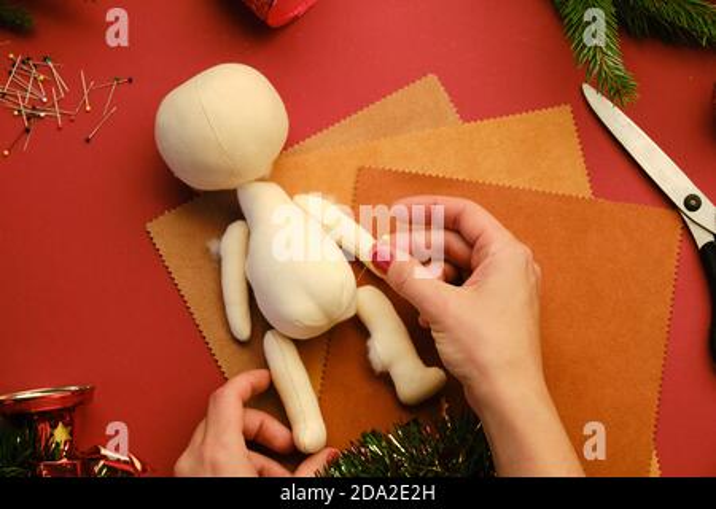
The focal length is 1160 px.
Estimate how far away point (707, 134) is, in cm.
75.4
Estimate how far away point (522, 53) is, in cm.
76.3
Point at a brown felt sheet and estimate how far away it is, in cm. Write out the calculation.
Location: (576, 315)
Edges: (331, 334), (669, 306)
Size in the image = sqrt((669 - 331)^2 + (334 - 306)^2) = 339 px
Real size ≈ 21.3 cm
Depth = focal length * real size / size in the image = 1160 * 21.3 / 339 = 72.9 cm
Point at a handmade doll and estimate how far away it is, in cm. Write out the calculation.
Location: (280, 242)
Edges: (194, 77), (401, 401)
Size in the image = sqrt((401 - 194)^2 + (401 - 77)^2) = 384 px
Real size ≈ 22.6 cm
Depth = focal length * real size / size in the image = 1160 * 22.6 / 384 = 68.3 cm
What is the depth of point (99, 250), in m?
0.74
